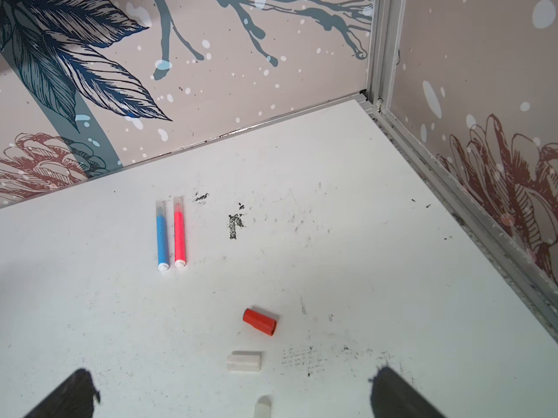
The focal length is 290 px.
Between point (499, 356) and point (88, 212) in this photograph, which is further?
point (88, 212)

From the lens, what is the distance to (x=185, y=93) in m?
0.566

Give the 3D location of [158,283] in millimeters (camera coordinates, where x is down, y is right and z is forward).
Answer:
(102, -176, 401)

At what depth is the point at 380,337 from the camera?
336mm

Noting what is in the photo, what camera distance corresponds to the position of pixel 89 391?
0.273 feet

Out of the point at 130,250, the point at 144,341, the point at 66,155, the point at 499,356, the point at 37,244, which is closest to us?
the point at 499,356

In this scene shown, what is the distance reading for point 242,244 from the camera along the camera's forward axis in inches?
16.92

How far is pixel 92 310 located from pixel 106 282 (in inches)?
1.67

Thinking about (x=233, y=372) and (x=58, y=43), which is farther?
(x=58, y=43)

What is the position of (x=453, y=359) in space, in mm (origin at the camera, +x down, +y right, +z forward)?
(140, 168, 318)

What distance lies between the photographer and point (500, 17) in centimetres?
36.7

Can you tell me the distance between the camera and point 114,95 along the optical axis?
20.88 inches

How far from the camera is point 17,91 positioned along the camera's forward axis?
1.560 ft

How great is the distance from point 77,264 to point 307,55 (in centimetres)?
54.5

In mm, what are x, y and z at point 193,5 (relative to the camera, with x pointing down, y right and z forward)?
(-318, -146, 479)

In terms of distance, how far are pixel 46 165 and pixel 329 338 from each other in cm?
64.6

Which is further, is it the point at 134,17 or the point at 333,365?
the point at 134,17

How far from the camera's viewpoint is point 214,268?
16.05 inches

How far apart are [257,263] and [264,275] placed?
0.81 inches

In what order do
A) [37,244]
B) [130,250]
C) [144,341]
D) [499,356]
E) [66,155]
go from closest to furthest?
1. [499,356]
2. [144,341]
3. [130,250]
4. [37,244]
5. [66,155]

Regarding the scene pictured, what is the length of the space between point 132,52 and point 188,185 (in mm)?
242

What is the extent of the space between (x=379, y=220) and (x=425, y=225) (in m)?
0.054

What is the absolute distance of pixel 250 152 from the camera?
0.560m
